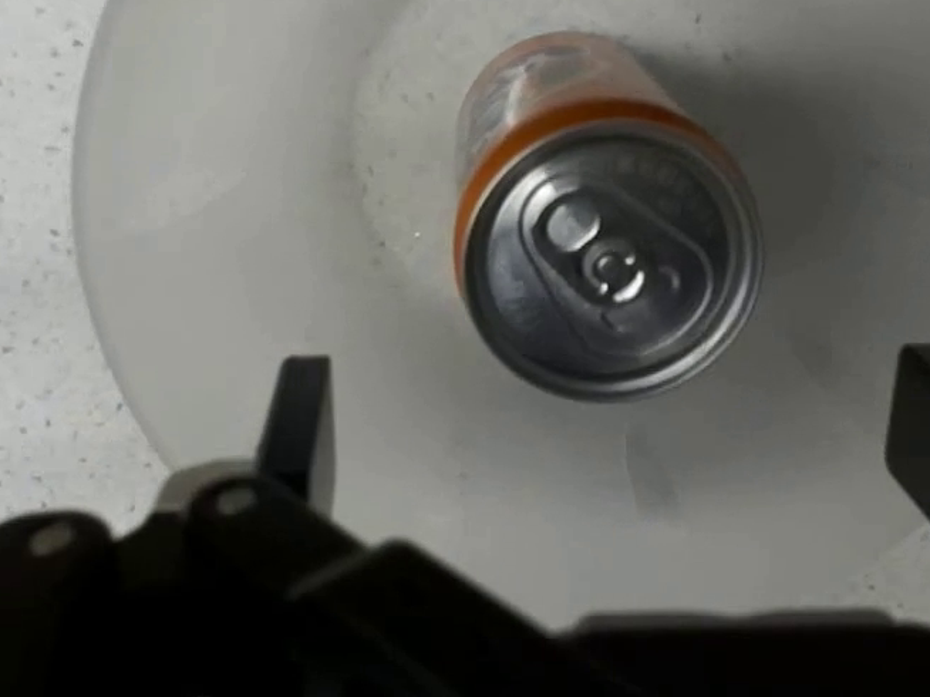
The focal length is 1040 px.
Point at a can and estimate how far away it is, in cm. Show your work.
Pixel: (607, 233)
Endpoints: (457, 215), (755, 215)
Apparent span = 755 - 457 = 298 px
Actual span ~ 5.0 cm
Distance from the camera = focal length * actual span / apparent span = 1040 * 5.0 / 298 = 17.4 cm
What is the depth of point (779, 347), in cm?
29.2
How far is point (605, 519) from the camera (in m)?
0.315
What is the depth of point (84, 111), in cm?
19.8
